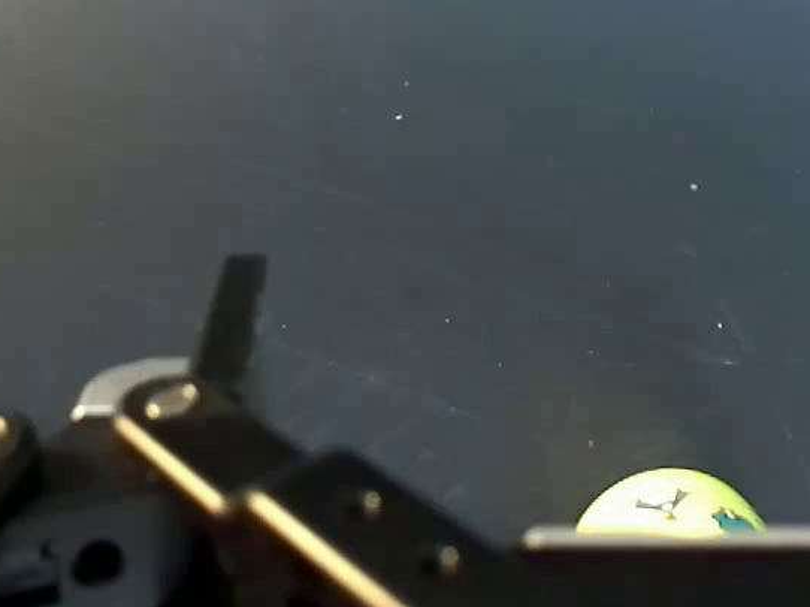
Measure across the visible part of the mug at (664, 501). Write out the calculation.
Physical span ≈ 6.4 cm
Endpoints: (595, 498), (752, 506)
Apparent span = sqrt((752 - 595)^2 + (506 - 498)^2) = 157 px
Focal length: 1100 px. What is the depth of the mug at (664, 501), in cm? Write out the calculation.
Depth = focal length * physical span / apparent span = 1100 * 6.4 / 157 = 44.8 cm
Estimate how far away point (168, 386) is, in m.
0.116
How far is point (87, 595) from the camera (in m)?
0.114
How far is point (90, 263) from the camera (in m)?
0.428
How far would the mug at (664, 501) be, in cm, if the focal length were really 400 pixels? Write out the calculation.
Depth = focal length * physical span / apparent span = 400 * 6.4 / 157 = 16.3 cm
